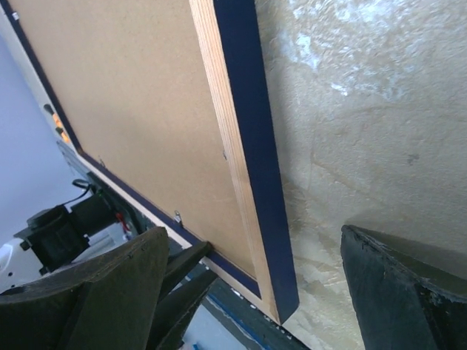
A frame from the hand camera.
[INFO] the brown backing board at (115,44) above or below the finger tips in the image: above
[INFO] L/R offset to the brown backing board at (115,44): 9.5 centimetres left
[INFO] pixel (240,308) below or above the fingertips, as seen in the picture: below
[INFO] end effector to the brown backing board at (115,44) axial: 13.3 centimetres
